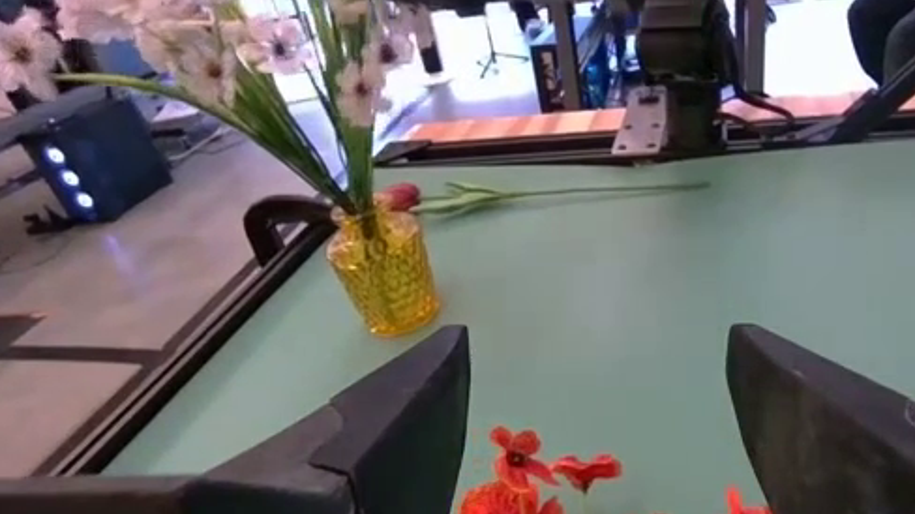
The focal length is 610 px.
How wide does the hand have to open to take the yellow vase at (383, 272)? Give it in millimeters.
about 67mm
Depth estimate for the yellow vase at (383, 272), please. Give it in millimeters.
about 443mm
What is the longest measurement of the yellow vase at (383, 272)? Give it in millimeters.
about 96mm
